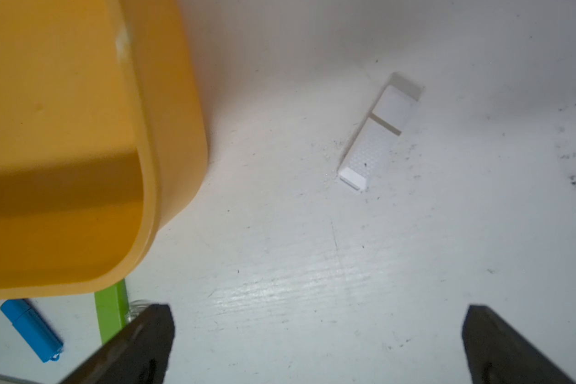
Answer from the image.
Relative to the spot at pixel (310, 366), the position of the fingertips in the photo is higher.
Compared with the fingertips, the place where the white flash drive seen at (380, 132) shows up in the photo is higher.
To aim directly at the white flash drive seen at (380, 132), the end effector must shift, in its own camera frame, up.
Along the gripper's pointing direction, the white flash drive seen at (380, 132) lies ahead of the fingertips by 8.5 cm.
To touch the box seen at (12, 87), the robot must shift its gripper 18.8 cm left, 3.3 cm up and 12.5 cm forward.
